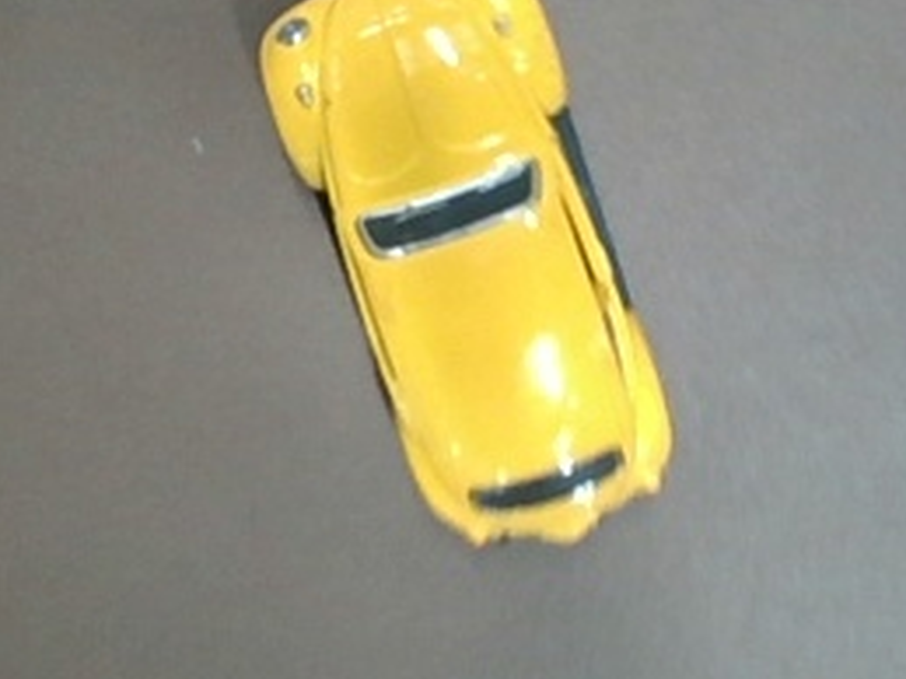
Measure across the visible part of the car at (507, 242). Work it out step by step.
True size ~ 4.1 cm
Edges: (354, 294), (600, 212)
Apparent size = sqrt((600 - 354)**2 + (294 - 212)**2) = 259 px
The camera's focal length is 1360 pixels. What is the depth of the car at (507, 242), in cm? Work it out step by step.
Distance from the camera = focal length * true size / apparent size = 1360 * 4.1 / 259 = 21.5 cm
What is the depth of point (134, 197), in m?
0.244
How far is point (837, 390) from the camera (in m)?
0.249
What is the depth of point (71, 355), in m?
0.252
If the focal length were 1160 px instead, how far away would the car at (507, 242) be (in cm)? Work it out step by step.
Distance from the camera = focal length * true size / apparent size = 1160 * 4.1 / 259 = 18.4 cm
